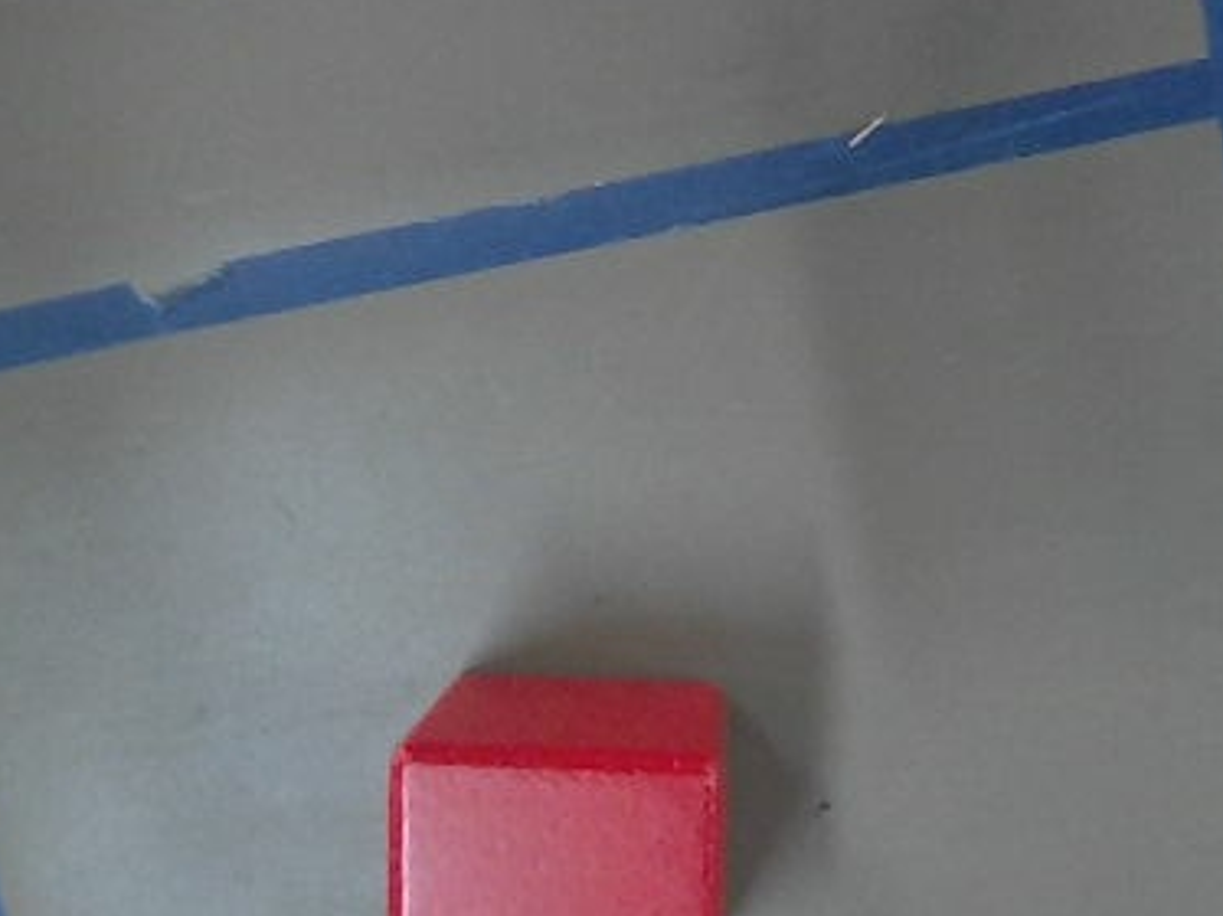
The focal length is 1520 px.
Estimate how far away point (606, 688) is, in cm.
26.3
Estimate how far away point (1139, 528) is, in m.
0.266
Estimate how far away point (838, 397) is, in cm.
26.2
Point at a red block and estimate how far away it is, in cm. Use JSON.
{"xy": [560, 894], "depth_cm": 22.7}
